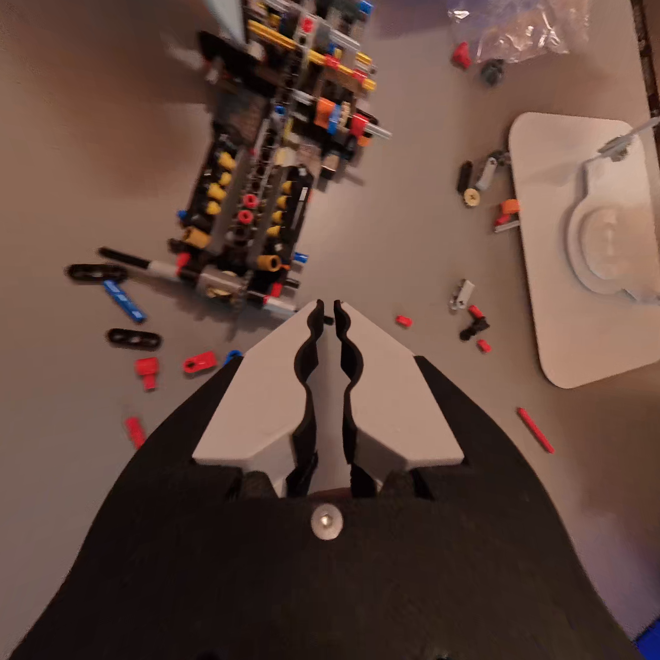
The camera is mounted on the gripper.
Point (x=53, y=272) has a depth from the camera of 13 cm.
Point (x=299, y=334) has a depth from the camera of 11 cm.
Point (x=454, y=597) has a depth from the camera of 4 cm.
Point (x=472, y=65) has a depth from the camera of 21 cm.
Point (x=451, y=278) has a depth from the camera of 20 cm.
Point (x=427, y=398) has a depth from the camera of 8 cm.
